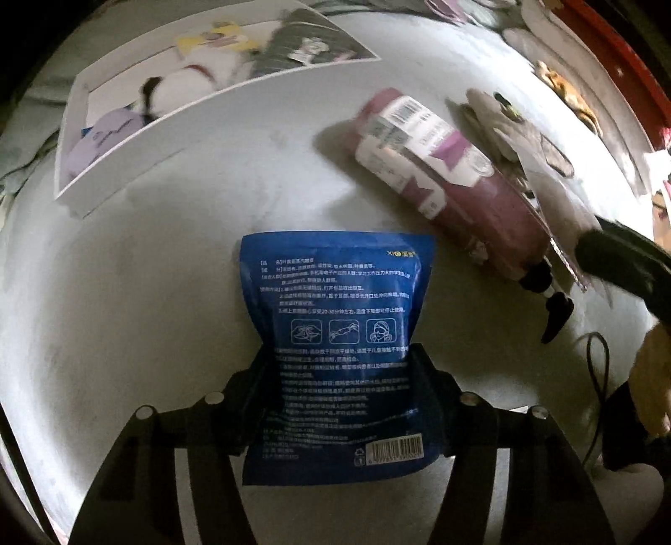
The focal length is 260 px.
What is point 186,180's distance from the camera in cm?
13.9

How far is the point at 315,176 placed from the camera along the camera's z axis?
0.15 metres

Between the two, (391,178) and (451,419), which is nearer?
(451,419)

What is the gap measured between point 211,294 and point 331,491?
0.13 m

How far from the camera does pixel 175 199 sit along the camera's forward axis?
13.5 cm

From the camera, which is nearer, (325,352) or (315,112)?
(325,352)

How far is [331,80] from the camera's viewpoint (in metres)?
0.15

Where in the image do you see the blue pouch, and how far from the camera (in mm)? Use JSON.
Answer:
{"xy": [336, 319], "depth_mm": 107}

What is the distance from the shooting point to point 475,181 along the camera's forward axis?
4.59 inches

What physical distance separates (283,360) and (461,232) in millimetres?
116

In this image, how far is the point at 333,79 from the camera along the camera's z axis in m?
0.15

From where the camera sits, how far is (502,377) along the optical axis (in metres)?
0.14

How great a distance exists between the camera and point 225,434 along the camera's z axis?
0.07 m

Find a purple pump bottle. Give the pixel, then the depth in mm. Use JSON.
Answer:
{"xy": [453, 185], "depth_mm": 118}

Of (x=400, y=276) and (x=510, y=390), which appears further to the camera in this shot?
(x=510, y=390)

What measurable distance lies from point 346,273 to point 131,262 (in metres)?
0.13

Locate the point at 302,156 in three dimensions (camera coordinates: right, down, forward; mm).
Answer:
(-25, -83, 155)

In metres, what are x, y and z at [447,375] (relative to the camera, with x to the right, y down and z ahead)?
(0.042, 0.037, 0.090)
